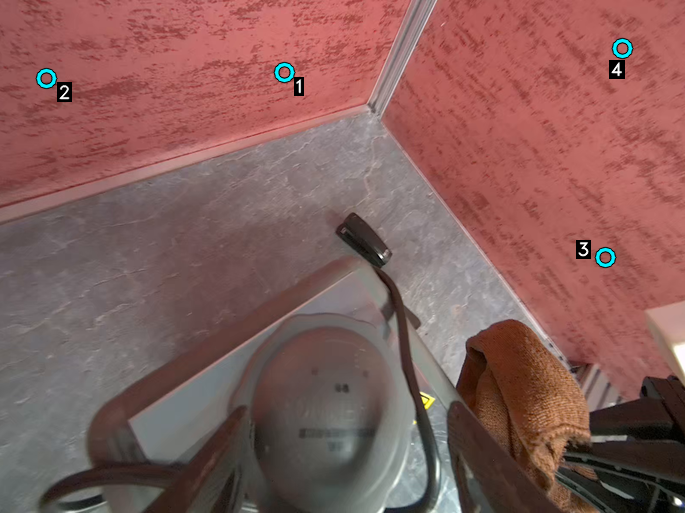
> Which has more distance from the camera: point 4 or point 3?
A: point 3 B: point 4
A: point 3
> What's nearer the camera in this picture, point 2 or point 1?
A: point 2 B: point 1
A: point 2
